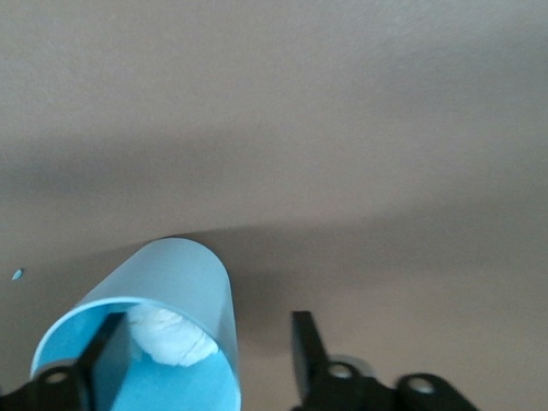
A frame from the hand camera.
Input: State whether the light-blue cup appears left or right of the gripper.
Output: Left
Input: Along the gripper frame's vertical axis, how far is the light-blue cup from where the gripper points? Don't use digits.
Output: Up two centimetres
